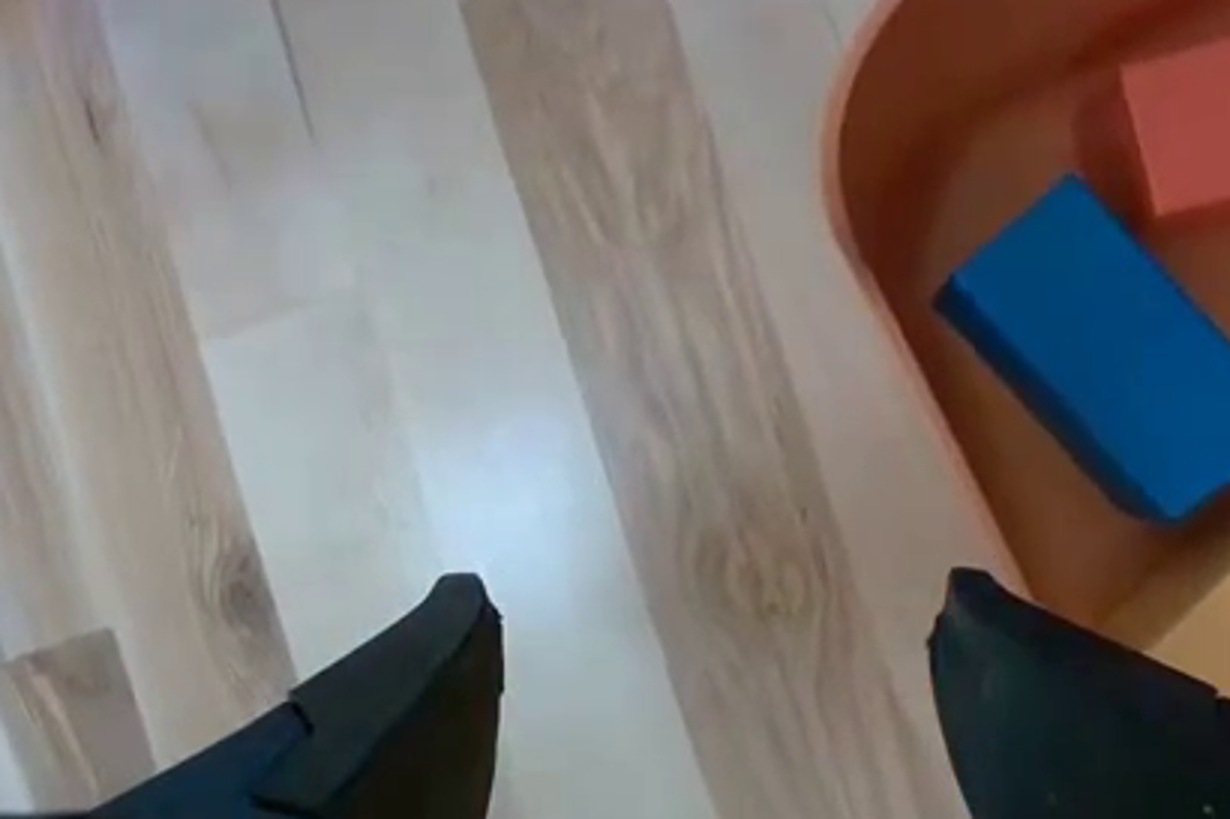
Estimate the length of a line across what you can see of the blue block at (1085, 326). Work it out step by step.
Physical size ~ 6.0 cm
Edge pixels: (1001, 235), (1228, 482)
Size in the image = sqrt((1228 - 1001)**2 + (482 - 235)**2) = 335 px
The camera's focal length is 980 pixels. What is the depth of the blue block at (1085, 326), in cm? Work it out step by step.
Depth = focal length * physical size / size in the image = 980 * 6.0 / 335 = 17.6 cm
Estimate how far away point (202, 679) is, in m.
0.238
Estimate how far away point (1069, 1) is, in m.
0.162
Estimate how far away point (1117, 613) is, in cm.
20.2
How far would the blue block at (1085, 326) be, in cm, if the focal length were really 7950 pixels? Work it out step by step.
Depth = focal length * physical size / size in the image = 7950 * 6.0 / 335 = 142.4 cm
